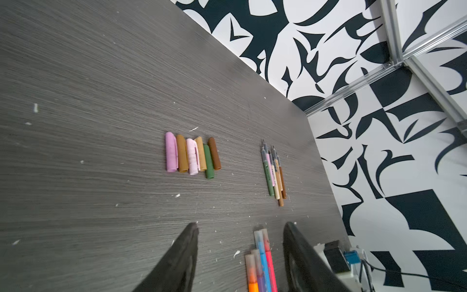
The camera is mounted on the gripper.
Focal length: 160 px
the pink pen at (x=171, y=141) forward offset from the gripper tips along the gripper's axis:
6.6 inches
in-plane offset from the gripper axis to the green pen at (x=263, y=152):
Right: 2.7 inches and down: 5.4 inches
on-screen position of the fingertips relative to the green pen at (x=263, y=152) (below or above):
Below
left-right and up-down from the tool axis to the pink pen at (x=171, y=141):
Left: 4.1 inches and down: 1.1 inches
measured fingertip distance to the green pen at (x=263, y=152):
13.7 inches
